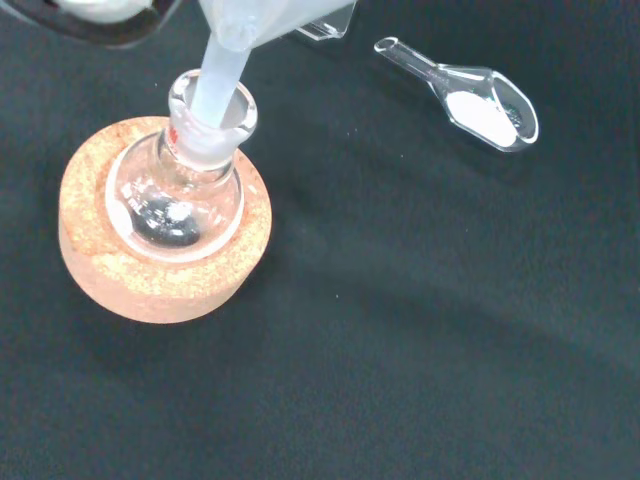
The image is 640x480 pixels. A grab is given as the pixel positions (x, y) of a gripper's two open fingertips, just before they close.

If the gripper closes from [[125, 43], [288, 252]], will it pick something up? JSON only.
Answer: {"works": true}

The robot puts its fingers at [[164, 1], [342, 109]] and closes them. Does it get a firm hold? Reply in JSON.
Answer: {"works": false, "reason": "misses"}

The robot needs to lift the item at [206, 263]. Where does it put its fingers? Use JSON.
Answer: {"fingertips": [[79, 105], [287, 222]]}

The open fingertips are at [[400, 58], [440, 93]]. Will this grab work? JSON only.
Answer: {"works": false, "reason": "too_narrow"}

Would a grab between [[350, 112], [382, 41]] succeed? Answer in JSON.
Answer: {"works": false, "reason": "off_balance"}

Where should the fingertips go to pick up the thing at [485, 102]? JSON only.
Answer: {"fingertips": [[440, 123], [457, 59]]}

